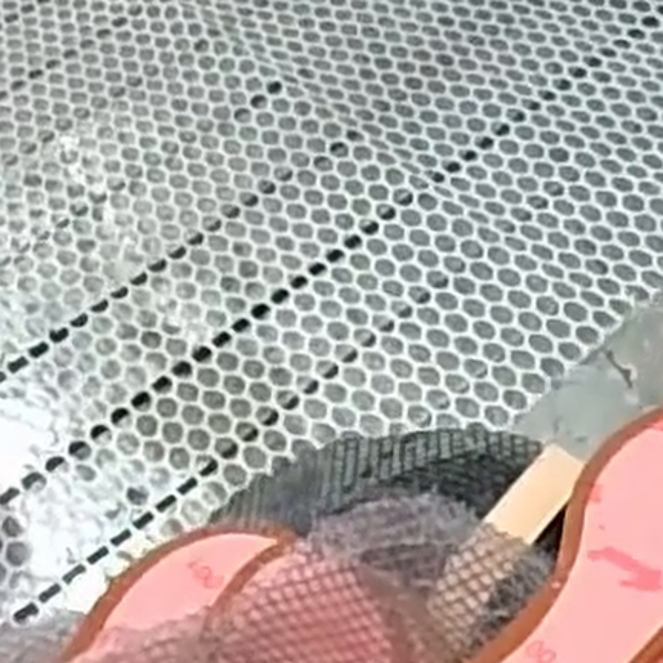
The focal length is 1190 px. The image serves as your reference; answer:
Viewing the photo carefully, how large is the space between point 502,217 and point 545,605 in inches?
11.16

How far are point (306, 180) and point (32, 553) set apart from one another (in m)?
0.272

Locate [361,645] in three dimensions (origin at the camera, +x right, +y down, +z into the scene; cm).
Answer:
(1.2, 12.0, 45.8)

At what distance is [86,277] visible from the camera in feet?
2.353

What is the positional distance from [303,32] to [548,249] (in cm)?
25.6

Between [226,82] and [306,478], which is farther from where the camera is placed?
[226,82]

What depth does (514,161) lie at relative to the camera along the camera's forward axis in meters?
0.721

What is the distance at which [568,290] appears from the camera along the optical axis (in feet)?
2.147

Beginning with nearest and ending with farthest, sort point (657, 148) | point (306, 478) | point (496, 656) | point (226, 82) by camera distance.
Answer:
point (496, 656) < point (306, 478) < point (657, 148) < point (226, 82)

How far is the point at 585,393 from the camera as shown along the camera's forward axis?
0.575 meters

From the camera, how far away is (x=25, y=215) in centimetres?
75.3

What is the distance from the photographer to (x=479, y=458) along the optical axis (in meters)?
0.555

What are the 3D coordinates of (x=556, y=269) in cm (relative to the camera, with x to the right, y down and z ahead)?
(12.7, -3.5, 66.5)

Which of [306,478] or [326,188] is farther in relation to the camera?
[326,188]

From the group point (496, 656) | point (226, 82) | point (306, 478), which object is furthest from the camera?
point (226, 82)

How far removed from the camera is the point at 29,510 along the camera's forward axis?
62.8cm

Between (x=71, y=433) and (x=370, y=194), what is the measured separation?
22.3 cm

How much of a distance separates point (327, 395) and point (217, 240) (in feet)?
0.449

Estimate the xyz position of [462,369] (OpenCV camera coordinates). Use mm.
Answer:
(70, 20, 633)

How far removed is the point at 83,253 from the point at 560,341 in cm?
29.2

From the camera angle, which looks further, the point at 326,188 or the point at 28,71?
the point at 28,71

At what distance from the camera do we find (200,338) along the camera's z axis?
67.7 centimetres

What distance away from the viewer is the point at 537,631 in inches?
18.22
